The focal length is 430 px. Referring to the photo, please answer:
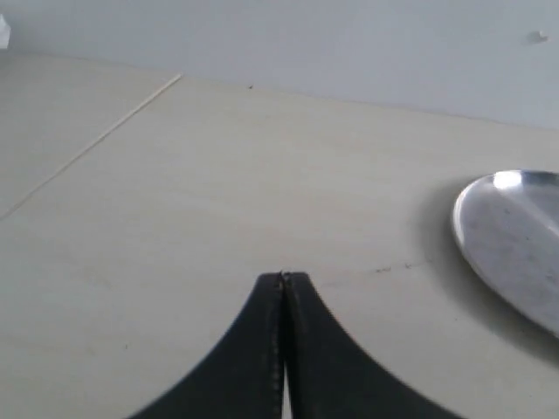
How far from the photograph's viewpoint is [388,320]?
1.102 ft

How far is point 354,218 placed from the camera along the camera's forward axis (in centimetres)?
43.9

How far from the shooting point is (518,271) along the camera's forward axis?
0.38 meters

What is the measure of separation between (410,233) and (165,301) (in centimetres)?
23.8

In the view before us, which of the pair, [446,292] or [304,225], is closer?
[446,292]

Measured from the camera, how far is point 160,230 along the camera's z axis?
1.350ft

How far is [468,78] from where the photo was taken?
61.7 centimetres

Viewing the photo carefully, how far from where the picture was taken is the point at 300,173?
1.660ft

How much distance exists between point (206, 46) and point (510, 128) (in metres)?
0.48

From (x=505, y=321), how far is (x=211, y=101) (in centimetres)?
48.9

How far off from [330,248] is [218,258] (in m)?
0.10

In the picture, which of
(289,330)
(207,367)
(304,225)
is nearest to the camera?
(207,367)

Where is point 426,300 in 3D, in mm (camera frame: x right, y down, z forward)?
(122, 91, 355)

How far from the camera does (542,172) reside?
48.8 cm

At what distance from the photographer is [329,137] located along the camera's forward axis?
582 millimetres

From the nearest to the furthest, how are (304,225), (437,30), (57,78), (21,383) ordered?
(21,383) → (304,225) → (437,30) → (57,78)

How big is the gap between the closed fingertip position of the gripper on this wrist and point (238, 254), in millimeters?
275

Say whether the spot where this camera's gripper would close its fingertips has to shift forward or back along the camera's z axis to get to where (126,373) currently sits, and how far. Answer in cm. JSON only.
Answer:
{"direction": "forward", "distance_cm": 17.4}

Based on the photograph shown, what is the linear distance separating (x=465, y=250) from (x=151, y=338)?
0.28 meters

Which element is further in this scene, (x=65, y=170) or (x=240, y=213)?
(x=65, y=170)

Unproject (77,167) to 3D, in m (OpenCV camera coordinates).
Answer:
(-0.230, -0.026, 0.497)

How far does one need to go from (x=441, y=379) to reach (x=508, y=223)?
8.19 inches

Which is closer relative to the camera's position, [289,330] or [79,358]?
[289,330]

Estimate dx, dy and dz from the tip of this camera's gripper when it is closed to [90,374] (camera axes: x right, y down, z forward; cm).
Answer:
(-12.8, 9.2, 17.2)

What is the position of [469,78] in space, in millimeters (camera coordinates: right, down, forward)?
(272, -158, 617)

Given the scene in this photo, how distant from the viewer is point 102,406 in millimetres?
274

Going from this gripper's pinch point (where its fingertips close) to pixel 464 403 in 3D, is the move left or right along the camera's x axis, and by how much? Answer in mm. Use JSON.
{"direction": "right", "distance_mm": 120}
